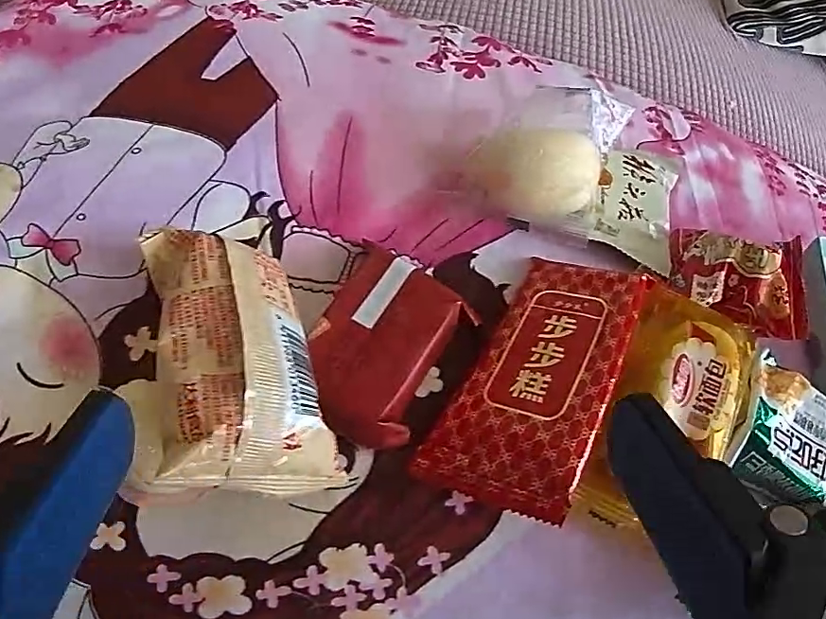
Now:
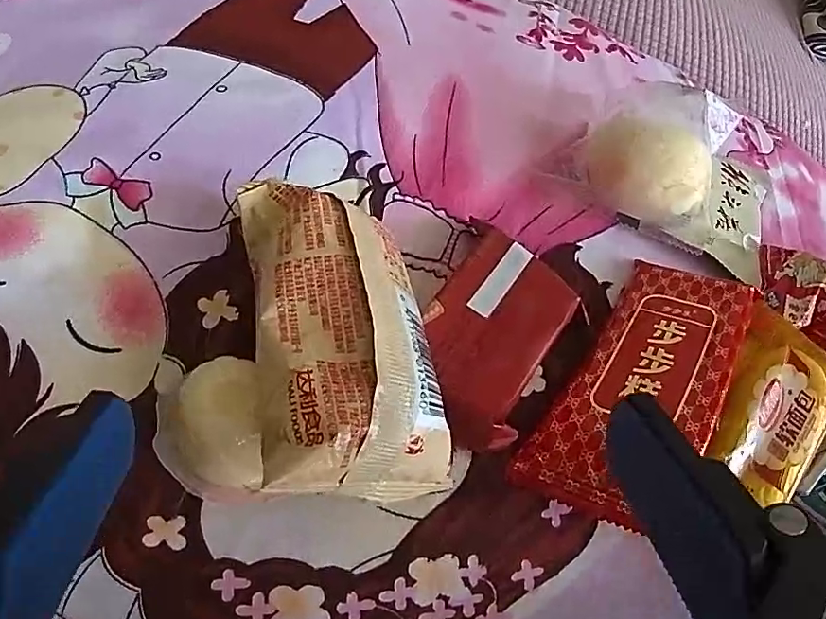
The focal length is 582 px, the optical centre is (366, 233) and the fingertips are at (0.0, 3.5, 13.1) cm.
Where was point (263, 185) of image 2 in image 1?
[161, 232]
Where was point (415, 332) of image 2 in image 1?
[291, 345]
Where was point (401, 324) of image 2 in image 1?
[273, 338]
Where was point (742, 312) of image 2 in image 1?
[633, 301]
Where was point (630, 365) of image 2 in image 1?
[521, 361]
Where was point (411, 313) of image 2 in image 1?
[287, 329]
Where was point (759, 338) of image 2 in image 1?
[662, 318]
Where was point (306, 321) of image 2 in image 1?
[193, 343]
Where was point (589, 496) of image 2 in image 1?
[487, 486]
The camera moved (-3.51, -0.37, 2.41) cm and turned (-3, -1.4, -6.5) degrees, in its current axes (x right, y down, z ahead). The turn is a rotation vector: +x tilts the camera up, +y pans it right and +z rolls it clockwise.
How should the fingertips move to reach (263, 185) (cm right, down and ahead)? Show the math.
Match in image 1: (161, 232)
Lens distortion: too large to triangulate
Depth ≈ 16.9 cm
Right of the camera = (x - centre x) * depth / focal length = (263 - 366) * 16.9 / 582 = -3.0 cm
Down from the camera = (y - centre y) * depth / focal length = (185 - 233) * 16.9 / 582 = -1.4 cm
From the fingertips = (right, down, depth) - fingertips = (-3.0, -1.4, 16.9) - (0.0, 3.5, 13.1) = (-3.0, -4.9, 3.8) cm
Is that point where the fingertips would close? no
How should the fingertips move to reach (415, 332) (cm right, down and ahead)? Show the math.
Match in image 1: (291, 345)
Lens distortion: small
With the camera's turn undone = (291, 345) rotated by (3, 1.4, 6.5) degrees = (296, 305)
Shift in x = 296 - 415 = -119 px
Pixels from centre = 296 - 366 = -70 px
Depth = (focal length * move right - pixels from centre * move ahead) / shift = (582 * (-3.51) - (-70) * 2.41) / (-119) = (-2042.82 - (-168.7)) / (-119) = -1874.12 / (-119) = 15.7 cm
Right of the camera = (x - centre x) * depth / focal length = (415 - 366) * 15.7 / 582 = 1.3 cm
Down from the camera = (y - centre y) * depth / focal length = (332 - 233) * 15.7 / 582 = 2.7 cm
From the fingertips = (right, down, depth) - fingertips = (1.3, 2.7, 15.7) - (0.0, 3.5, 13.1) = (1.3, -0.8, 2.6) cm
Is that point where the fingertips would close? no
